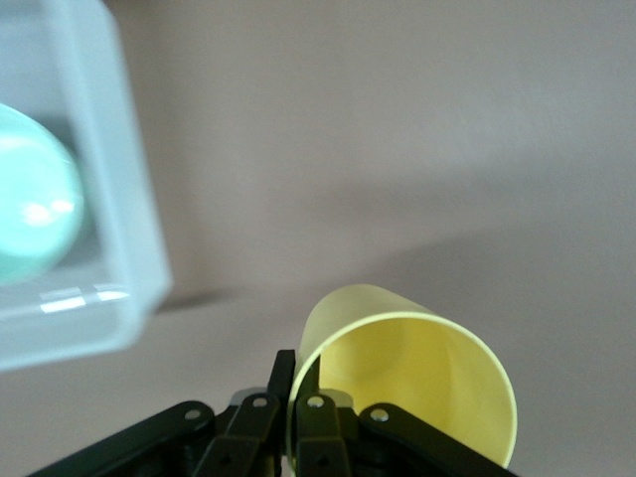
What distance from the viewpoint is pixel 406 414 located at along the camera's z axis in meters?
0.111

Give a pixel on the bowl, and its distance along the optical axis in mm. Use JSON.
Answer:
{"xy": [34, 195], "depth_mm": 292}

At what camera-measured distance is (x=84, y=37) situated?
212 millimetres

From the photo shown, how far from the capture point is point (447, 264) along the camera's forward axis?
0.328 metres

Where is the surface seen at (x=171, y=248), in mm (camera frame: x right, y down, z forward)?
(-120, 5, 307)

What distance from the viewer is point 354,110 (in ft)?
1.008

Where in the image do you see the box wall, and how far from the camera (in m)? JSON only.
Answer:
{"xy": [110, 199], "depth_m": 0.211}

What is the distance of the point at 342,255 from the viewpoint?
320 millimetres

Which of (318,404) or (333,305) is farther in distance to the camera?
(333,305)

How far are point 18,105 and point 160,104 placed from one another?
103 mm

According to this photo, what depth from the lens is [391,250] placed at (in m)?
0.322

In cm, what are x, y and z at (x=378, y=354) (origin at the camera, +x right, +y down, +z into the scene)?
(3.3, 6.6, 22.6)

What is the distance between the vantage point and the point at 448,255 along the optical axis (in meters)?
0.327

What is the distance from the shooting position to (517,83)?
31.6cm

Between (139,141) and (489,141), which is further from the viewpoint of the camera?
(489,141)

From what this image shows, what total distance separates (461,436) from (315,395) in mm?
88

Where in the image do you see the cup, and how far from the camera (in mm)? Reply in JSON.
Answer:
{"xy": [407, 368], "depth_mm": 213}

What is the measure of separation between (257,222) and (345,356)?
136 millimetres

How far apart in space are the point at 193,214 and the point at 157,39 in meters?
0.134

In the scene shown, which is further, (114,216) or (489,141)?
(489,141)
